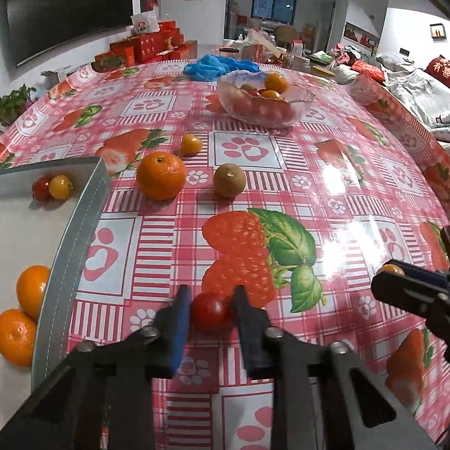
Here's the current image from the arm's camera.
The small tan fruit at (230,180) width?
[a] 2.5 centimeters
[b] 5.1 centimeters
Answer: [a]
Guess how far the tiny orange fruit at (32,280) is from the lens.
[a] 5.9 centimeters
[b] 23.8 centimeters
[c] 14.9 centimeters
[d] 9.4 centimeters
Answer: [d]
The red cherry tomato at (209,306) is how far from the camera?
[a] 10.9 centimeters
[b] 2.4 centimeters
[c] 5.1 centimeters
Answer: [a]
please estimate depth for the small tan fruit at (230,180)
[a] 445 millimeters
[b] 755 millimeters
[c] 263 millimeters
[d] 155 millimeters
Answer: [d]
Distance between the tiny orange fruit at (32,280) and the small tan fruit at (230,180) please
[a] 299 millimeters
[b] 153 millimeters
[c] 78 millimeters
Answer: [b]
